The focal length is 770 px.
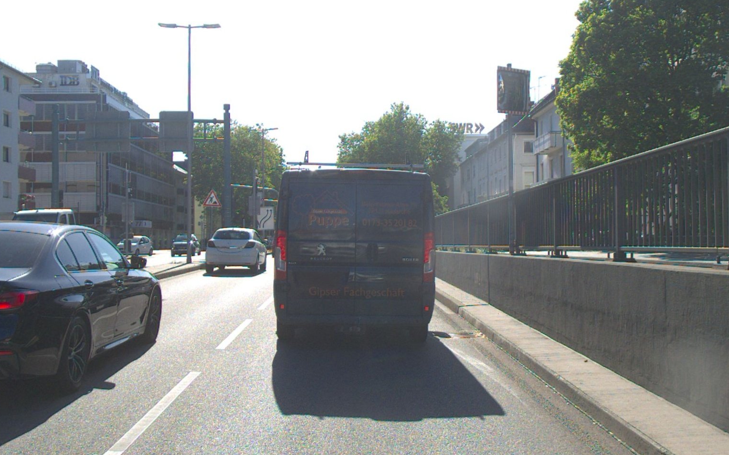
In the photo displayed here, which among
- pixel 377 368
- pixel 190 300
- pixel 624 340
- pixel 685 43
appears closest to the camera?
pixel 624 340

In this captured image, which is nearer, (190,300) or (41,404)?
(41,404)

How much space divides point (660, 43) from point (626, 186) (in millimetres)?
21866

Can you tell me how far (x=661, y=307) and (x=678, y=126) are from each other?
870 inches

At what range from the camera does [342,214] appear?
30.7 ft

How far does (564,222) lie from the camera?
10.3m

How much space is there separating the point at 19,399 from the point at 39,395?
569 mm

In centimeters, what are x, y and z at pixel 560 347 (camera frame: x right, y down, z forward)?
(222, 130, 876)

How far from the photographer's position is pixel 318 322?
30.0 ft

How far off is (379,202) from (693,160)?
3827 mm

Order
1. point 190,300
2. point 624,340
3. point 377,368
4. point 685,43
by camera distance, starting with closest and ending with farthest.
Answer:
point 624,340 → point 377,368 → point 190,300 → point 685,43

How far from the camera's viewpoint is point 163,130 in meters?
39.1

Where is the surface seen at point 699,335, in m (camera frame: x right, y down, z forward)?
(2.46, 0.75, 5.65)

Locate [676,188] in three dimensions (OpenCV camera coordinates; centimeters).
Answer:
(278, -33, 684)

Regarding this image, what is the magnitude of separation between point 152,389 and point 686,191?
5077mm

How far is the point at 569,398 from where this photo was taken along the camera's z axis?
698 centimetres

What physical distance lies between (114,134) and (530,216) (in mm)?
31197

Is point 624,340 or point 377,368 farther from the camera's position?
point 377,368

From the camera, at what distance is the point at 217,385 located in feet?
24.2

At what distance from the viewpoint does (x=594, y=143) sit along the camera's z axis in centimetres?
3199

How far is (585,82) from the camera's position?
1154 inches

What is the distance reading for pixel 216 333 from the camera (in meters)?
10.8

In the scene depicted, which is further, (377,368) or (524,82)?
(524,82)
